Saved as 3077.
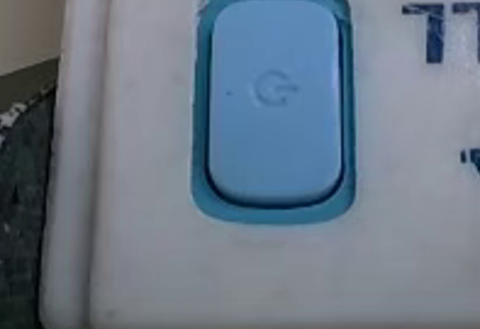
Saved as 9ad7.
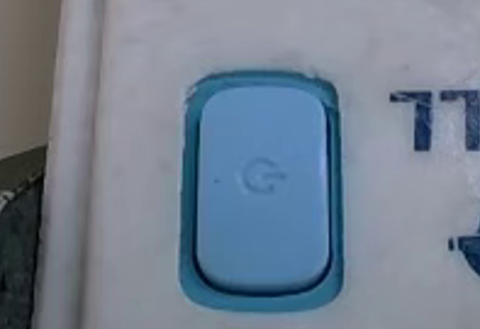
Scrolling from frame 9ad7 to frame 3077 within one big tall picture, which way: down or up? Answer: down
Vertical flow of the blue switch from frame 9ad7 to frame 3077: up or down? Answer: up
